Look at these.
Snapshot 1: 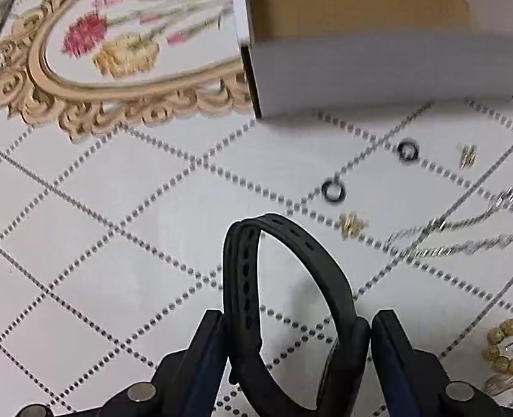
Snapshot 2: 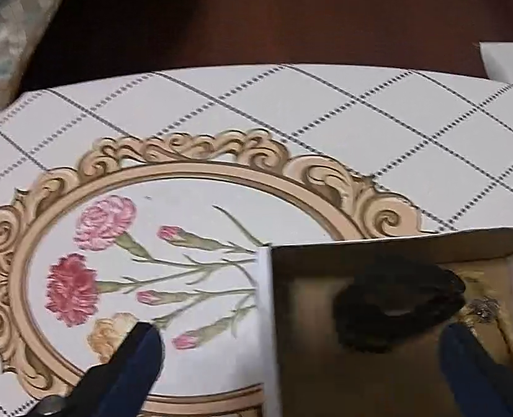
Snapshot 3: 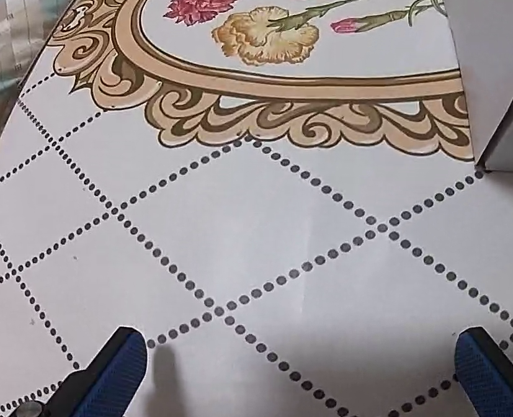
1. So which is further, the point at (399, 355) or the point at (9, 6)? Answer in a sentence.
The point at (9, 6) is deeper.
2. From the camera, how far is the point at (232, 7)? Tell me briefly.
Estimated at 7.2 in.
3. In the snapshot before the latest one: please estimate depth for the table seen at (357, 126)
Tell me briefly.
Around 10.4 in.
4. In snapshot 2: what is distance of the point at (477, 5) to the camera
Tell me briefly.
Depth: 36.0 in.
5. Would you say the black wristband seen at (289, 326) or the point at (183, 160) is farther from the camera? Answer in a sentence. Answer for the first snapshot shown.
The point at (183, 160) sits farther back.
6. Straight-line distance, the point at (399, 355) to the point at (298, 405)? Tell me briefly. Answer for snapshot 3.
Close to 1.4 in.
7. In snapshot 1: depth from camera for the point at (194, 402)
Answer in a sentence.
That's 3.1 in.
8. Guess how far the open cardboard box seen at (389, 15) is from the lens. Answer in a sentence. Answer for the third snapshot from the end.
The open cardboard box seen at (389, 15) sits about 9.2 in away.
